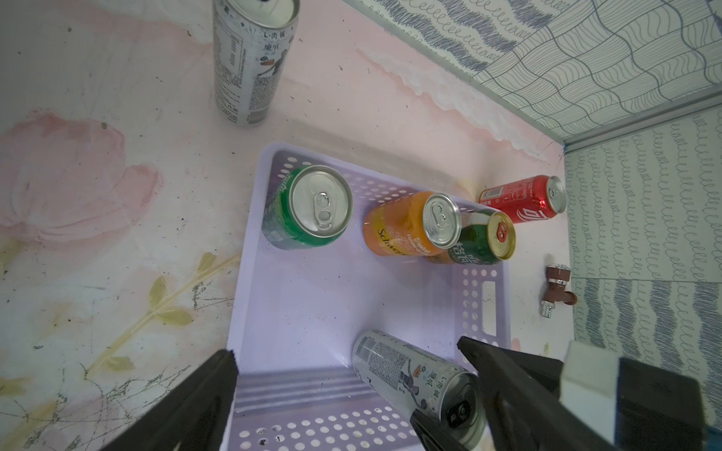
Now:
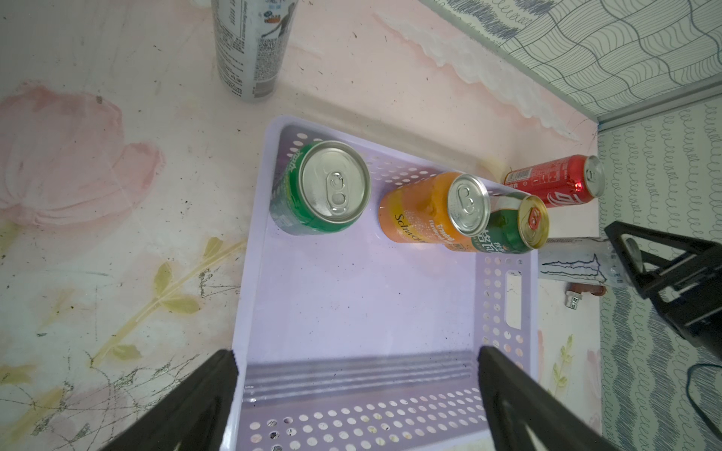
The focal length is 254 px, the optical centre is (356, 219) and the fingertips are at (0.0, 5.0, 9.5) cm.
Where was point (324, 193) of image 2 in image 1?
[311, 211]
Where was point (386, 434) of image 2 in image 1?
[371, 438]
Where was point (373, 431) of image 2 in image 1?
[358, 435]
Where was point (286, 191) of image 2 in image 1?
[277, 209]
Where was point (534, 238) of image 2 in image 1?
[502, 250]
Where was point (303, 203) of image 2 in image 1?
[293, 220]
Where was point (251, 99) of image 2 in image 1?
[245, 125]
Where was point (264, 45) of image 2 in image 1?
[259, 82]
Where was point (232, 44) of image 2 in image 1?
[231, 80]
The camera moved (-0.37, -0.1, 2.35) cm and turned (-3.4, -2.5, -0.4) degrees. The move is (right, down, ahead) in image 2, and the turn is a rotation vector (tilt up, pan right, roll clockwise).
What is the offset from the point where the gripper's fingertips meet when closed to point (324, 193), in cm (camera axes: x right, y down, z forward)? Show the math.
Same point in image 1: (311, 211)
Lens distortion: small
Corrected for the turn = (311, 211) rotated by (3.4, 2.5, 0.4) degrees = (322, 196)
Disparity in y = 196 − 193 = 3 px, too small to triangulate
Estimated depth ≈ 17.4 cm
Right of the camera = (x − centre x) × depth ÷ focal length = (324 − 356) × 17.4 ÷ 254 = -2.2 cm
Down from the camera = (y − centre y) × depth ÷ focal length = (193 − 219) × 17.4 ÷ 254 = -1.8 cm
From the fingertips = (right, down, depth) − fingertips = (-2.2, -1.8, 17.4) − (0.0, 5.0, 9.5) = (-2.2, -6.8, 7.9) cm
Is that point where the fingertips would close? no
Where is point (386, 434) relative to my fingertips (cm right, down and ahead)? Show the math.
Same point in image 1: (371, 438)
Lens distortion: small
Corrected for the turn = (371, 438) rotated by (3.4, 2.5, 0.4) degrees = (380, 414)
Disparity in y = 414 − 434 = -20 px
Pixels from centre = 414 − 219 = 195 px
Depth = (focal length × move down − pixels from centre × move ahead) ÷ disparity = (254 × (-0.1) − 195 × 2.35) ÷ (-20) = (-25.4 − 458.25) ÷ (-20) = -483.65 ÷ (-20) = 24.2 cm
Right of the camera ≈ 2.9 cm
Down from the camera ≈ 19.3 cm
From the fingertips = (right, down, depth) − fingertips = (2.9, 19.3, 24.2) − (0.0, 5.0, 9.5) = (2.9, 14.3, 14.7) cm
Is that point where the fingertips would close? no
